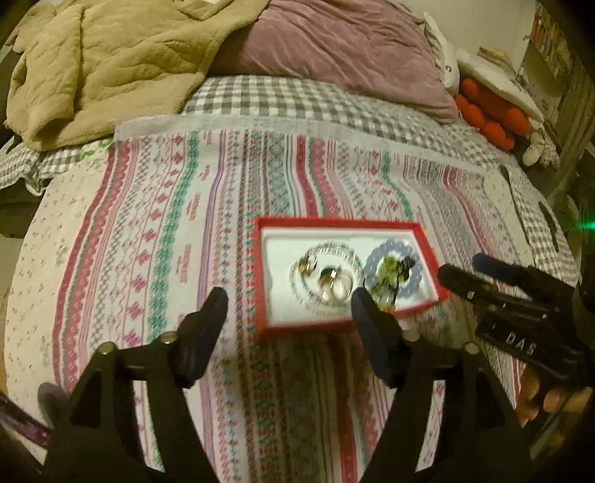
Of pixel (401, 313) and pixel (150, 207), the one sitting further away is pixel (150, 207).
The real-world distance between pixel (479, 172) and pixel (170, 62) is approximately 29.1 inches.
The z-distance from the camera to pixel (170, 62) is 13.2 inches.
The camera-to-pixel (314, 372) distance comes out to 6.7 inches.
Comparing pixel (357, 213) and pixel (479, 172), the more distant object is pixel (479, 172).
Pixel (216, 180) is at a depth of 10.9 inches.
